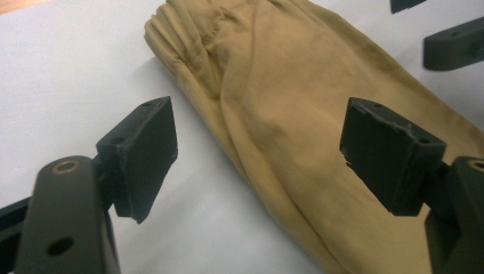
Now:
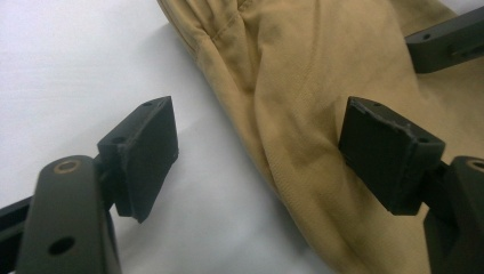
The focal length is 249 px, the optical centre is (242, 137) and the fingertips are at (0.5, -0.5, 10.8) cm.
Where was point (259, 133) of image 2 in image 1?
[226, 124]
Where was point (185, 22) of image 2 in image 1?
[167, 55]
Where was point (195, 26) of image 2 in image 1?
[174, 57]
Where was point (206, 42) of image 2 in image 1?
[182, 68]
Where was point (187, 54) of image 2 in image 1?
[170, 78]
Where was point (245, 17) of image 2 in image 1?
[208, 48]
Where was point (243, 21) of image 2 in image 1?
[206, 51]
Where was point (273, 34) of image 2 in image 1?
[226, 56]
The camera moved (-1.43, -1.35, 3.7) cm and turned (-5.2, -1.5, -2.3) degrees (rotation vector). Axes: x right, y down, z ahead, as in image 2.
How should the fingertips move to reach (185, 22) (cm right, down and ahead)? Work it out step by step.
Same point in image 1: (167, 55)
Lens distortion: small
Without the rotation = (167, 55) rotated by (5.2, 1.5, 2.3) degrees = (175, 27)
Disparity in x = 175 − 185 = -10 px
Pixels from centre = 175 − 242 = -67 px
Depth = (focal length × move right − pixels from centre × move ahead) ÷ disparity = (249 × (-1.43) − (-67) × 3.7) ÷ (-10) = (-356.07 − (-247.9)) ÷ (-10) = -108.17 ÷ (-10) = 10.8 cm
Right of the camera = (x − centre x) × depth ÷ focal length = (185 − 242) × 10.8 ÷ 249 = -2.5 cm
Down from the camera = (y − centre y) × depth ÷ focal length = (22 − 137) × 10.8 ÷ 249 = -5.0 cm
From the fingertips = (right, down, depth) − fingertips = (-2.5, -5.0, 10.8) − (0.5, -0.5, 10.8) = (-3.0, -4.5, 0.0) cm
Is that point where the fingertips would close? no
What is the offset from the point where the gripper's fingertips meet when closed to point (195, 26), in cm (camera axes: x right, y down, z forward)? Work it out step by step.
Same point in image 1: (174, 57)
Lens distortion: small, but there's too little parallax to triangulate reliably
Estimated depth ≈ 10.2 cm
Right of the camera = (x − centre x) × depth ÷ focal length = (195 − 242) × 10.2 ÷ 249 = -1.9 cm
Down from the camera = (y − centre y) × depth ÷ focal length = (26 − 137) × 10.2 ÷ 249 = -4.5 cm
From the fingertips = (right, down, depth) − fingertips = (-1.9, -4.5, 10.2) − (0.5, -0.5, 10.8) = (-2.4, -4.0, -0.6) cm
Is that point where the fingertips would close? no
